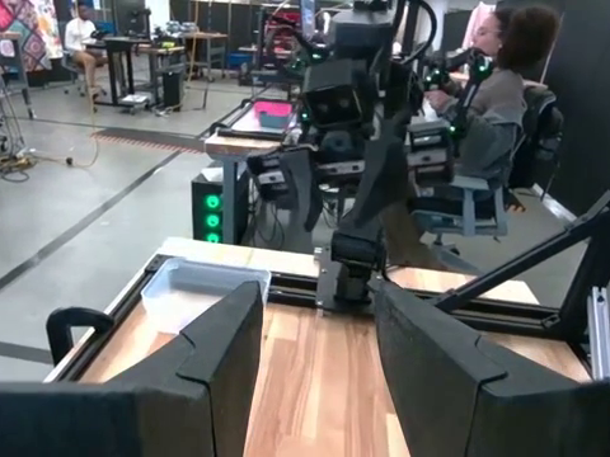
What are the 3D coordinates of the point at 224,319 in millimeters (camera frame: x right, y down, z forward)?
(-16, 18, 79)

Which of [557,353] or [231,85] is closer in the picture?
[557,353]

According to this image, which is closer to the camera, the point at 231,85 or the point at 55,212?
the point at 55,212

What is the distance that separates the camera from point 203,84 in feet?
19.609

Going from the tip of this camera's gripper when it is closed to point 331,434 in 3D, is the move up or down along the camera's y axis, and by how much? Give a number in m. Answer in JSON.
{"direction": "down", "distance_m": 0.232}

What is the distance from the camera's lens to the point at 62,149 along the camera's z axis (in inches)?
159.95

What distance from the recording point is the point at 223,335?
0.236 feet

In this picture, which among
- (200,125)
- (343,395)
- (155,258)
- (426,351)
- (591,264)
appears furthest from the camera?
(200,125)

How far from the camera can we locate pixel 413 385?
8.3 centimetres

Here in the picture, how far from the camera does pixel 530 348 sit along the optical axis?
67.8cm

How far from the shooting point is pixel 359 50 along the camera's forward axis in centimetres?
38.4

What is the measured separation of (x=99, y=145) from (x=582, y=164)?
4.511m

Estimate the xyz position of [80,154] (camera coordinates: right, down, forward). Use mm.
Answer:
(-2231, -739, 3971)

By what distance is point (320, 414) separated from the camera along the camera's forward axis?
525 millimetres

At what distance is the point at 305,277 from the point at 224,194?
121.8 cm

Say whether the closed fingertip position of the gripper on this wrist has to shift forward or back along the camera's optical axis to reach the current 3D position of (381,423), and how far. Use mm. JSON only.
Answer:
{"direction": "forward", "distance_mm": 413}

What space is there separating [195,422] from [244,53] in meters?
6.179

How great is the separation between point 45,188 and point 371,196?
3638 mm

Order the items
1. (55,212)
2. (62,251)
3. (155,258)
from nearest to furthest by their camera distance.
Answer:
(155,258) < (62,251) < (55,212)

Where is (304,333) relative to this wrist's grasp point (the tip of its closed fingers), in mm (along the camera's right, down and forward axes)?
(-6, 149, 554)

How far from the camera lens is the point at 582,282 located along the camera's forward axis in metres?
0.657

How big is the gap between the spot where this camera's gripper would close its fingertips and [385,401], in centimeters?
50.4

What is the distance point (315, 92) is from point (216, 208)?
1.974m

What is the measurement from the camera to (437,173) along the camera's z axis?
14.47 inches

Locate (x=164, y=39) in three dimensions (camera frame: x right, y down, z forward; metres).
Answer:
(-1.863, -2.499, 5.355)

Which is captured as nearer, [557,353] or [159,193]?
[557,353]

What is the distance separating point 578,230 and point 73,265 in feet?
7.964
